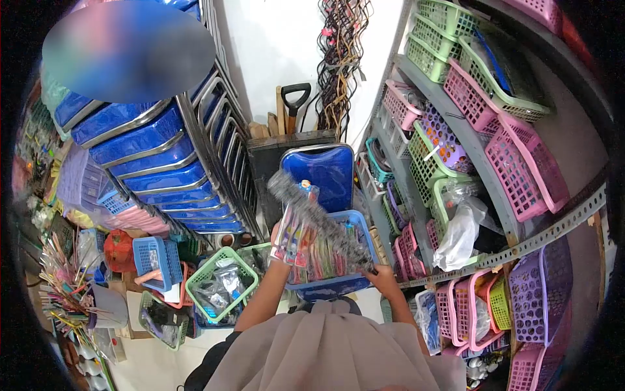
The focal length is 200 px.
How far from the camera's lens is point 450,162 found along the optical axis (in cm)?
58.3

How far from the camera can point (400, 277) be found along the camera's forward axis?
110.5 centimetres

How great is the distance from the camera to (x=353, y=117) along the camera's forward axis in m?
1.183

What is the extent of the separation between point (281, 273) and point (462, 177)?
739 mm

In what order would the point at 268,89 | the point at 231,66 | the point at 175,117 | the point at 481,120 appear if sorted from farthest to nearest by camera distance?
the point at 268,89 → the point at 231,66 → the point at 481,120 → the point at 175,117

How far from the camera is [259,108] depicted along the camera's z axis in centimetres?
104.0

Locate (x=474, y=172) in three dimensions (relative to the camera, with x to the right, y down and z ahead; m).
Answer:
(0.622, -0.083, 0.603)

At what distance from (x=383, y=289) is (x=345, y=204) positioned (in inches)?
22.21

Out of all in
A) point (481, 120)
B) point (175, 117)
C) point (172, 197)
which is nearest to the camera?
point (175, 117)

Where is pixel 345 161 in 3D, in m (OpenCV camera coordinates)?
(0.123, -0.139, 0.848)

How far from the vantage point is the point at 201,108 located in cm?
41.7

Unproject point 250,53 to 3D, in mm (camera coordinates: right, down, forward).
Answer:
(-310, -648, 720)

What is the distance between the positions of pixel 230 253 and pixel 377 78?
133.9 centimetres

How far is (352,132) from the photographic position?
1.290m

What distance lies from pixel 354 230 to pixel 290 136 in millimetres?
554

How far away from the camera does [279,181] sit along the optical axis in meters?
0.445

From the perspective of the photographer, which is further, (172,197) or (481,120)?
(172,197)

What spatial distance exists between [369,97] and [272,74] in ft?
1.805

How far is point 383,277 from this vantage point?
0.482m

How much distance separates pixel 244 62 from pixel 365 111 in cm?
74.7

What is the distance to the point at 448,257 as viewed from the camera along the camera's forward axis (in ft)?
1.507

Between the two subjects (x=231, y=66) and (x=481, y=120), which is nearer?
(x=481, y=120)

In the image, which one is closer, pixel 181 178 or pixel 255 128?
pixel 181 178
